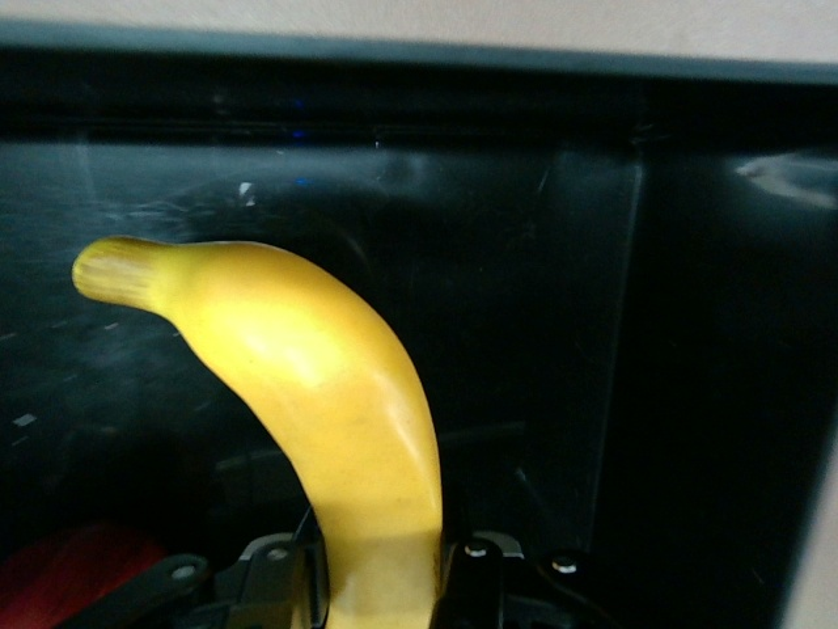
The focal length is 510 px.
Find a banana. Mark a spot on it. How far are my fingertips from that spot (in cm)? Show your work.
Where the fingertips would meet: at (391, 512), depth ≈ 16.4 cm
Banana: at (309, 357), depth ≈ 11.4 cm
Forward = object depth - fingertip depth = 11.4 - 16.4 = -5.0 cm
Right of the fingertips ≈ -1.5 cm
Down from the fingertips ≈ -5.4 cm
Straight-line distance = √(forward² + right² + down²) = √((-5.0)² + (-1.5)² + (-5.4)²) = 7.5 cm
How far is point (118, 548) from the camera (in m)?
0.191
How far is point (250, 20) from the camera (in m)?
0.163
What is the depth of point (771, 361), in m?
0.187
